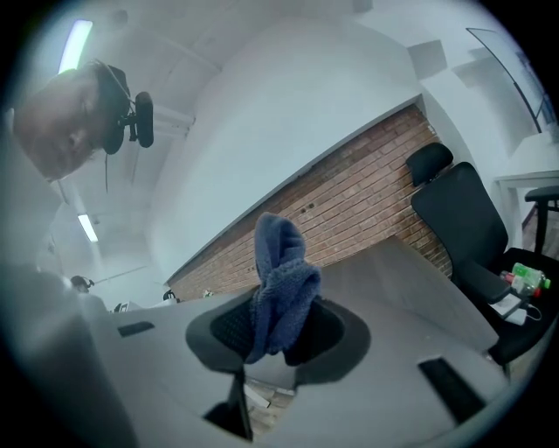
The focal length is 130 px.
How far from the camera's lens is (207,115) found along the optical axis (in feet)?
3.586

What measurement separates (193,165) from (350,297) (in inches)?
69.11

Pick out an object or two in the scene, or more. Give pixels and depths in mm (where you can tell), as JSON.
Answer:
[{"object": "cloth", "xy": [281, 279]}, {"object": "table", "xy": [393, 281], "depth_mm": 387}, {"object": "black chair", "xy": [458, 223]}]

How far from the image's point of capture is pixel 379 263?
1.803 ft

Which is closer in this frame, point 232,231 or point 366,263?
point 366,263

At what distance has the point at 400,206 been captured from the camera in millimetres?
652

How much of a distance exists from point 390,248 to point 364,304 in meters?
0.394

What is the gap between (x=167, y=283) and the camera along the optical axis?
2838mm

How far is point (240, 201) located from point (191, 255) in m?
1.180

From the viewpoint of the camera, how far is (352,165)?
75.4 cm

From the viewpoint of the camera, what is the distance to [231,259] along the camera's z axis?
138.6 cm

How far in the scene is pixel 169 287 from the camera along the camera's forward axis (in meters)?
2.900

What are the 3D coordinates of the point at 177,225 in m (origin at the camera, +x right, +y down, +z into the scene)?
(-1.428, 0.049, 1.610)

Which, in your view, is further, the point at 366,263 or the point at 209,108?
the point at 209,108

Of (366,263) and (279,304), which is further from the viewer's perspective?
(366,263)

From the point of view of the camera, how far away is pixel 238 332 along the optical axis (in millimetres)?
63

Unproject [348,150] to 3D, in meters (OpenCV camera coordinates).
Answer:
(0.463, -0.471, 0.743)

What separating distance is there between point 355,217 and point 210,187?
4.113 ft
